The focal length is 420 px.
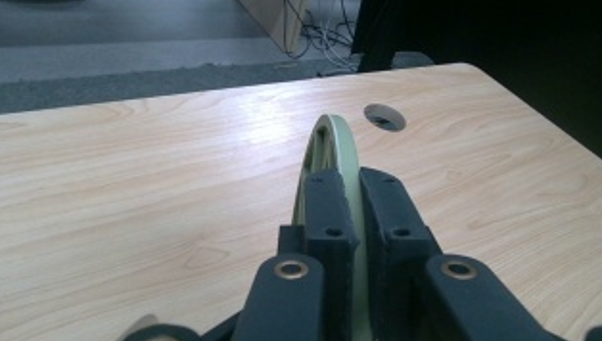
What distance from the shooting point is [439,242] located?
0.34 metres

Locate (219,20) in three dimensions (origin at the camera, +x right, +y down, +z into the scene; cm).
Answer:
(-34.9, -64.6, 180.5)

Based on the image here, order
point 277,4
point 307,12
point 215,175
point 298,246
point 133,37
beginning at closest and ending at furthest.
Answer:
point 298,246
point 215,175
point 133,37
point 277,4
point 307,12

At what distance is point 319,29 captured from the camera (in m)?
1.92

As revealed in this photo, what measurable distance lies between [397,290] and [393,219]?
0.046 ft

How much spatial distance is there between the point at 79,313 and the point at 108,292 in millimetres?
19

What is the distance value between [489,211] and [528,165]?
0.12m

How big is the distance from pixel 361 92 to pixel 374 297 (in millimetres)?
428

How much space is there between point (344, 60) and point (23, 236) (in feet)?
5.42

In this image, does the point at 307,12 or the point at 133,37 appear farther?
the point at 307,12

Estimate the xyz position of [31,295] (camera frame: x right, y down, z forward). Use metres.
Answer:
(-0.154, 0.072, 0.236)

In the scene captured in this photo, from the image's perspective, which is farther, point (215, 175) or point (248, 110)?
point (248, 110)

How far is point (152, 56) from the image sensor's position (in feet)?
4.86

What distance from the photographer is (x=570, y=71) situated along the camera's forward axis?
1.01 m

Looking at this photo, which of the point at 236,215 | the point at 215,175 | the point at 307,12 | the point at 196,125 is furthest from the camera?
the point at 307,12

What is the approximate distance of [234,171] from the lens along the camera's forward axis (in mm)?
347

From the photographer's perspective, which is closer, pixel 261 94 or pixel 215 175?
pixel 215 175

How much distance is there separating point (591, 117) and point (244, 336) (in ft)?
3.79

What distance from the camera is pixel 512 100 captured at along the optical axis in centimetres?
57.2

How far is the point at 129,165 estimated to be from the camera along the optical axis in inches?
12.80

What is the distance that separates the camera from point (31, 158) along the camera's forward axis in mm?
308

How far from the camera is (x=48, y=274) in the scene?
24.7 cm

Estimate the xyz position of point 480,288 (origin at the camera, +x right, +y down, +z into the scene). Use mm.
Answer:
(28, 19, 65)
